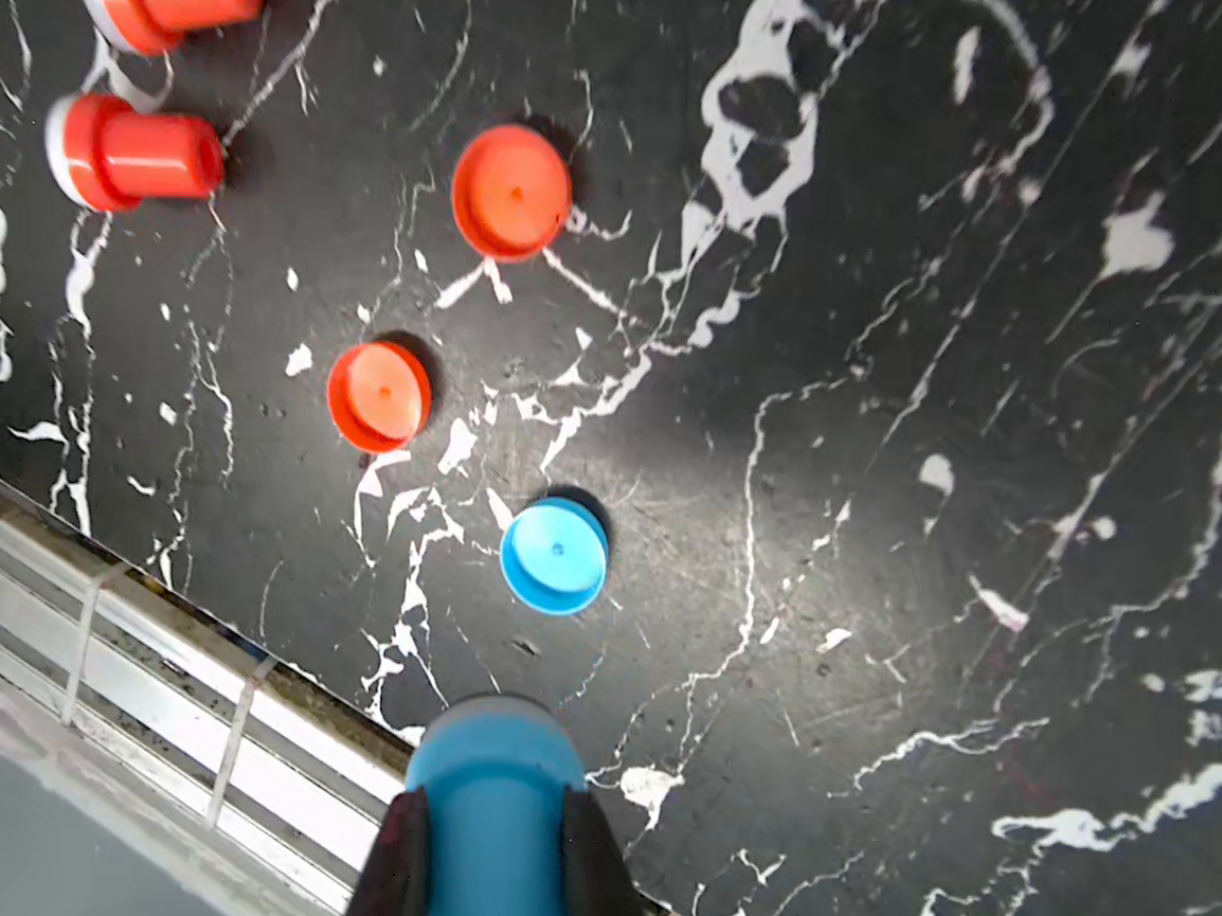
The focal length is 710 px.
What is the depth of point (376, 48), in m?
0.17
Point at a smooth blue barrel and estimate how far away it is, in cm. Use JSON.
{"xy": [491, 765], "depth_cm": 9.2}
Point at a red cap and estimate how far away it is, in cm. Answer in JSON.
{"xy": [513, 186], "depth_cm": 16.0}
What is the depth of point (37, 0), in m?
0.19
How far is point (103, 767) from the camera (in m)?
0.25
